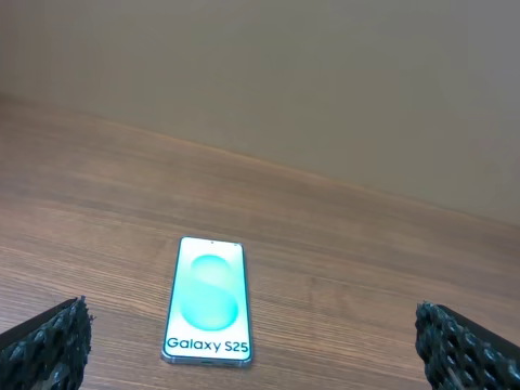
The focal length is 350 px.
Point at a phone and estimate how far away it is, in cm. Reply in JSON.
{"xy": [208, 337], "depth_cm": 28.0}
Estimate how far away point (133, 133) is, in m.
0.582
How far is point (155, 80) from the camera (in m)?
0.570
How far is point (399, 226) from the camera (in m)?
0.538
